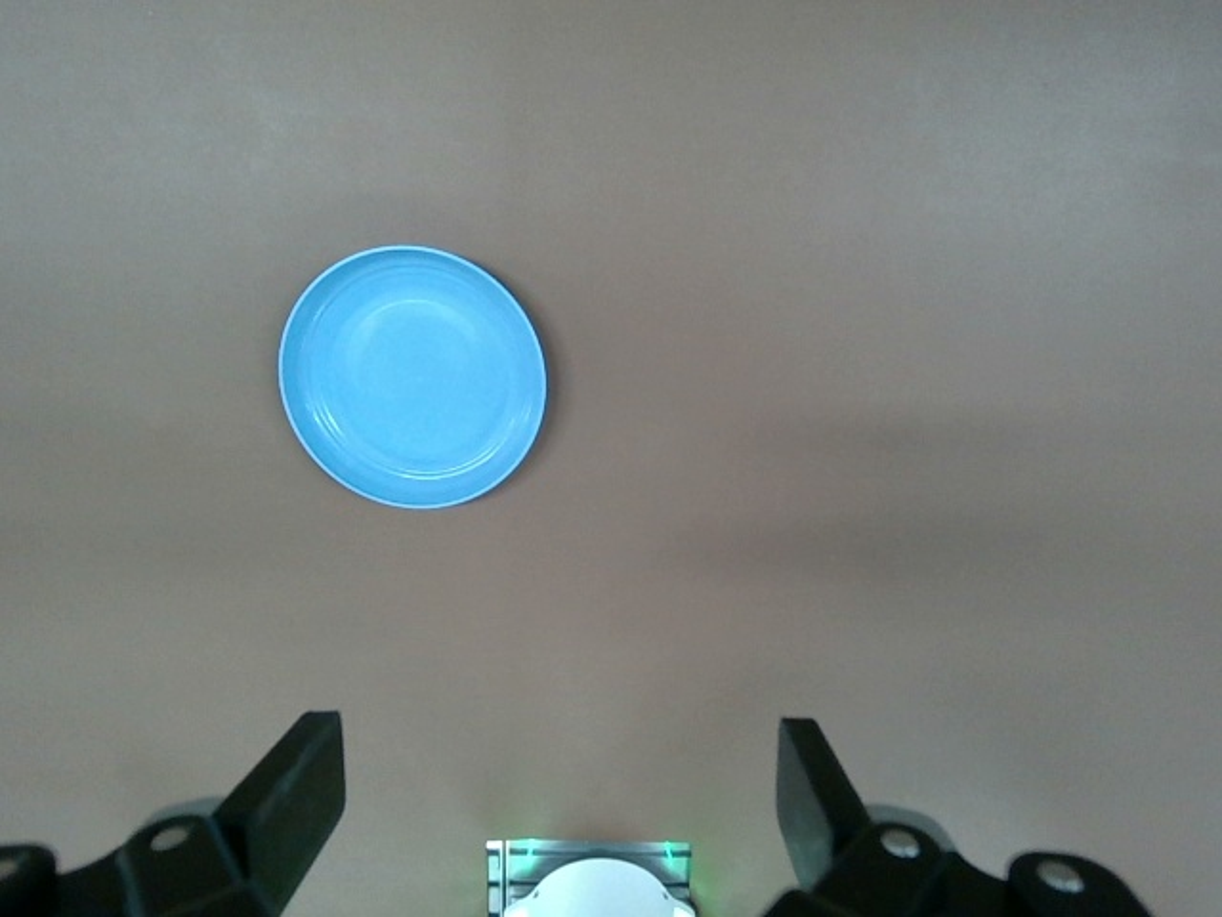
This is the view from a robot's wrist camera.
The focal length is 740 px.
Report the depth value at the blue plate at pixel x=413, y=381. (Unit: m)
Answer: 0.568 meters
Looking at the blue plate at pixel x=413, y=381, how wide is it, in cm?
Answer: 19.8 centimeters
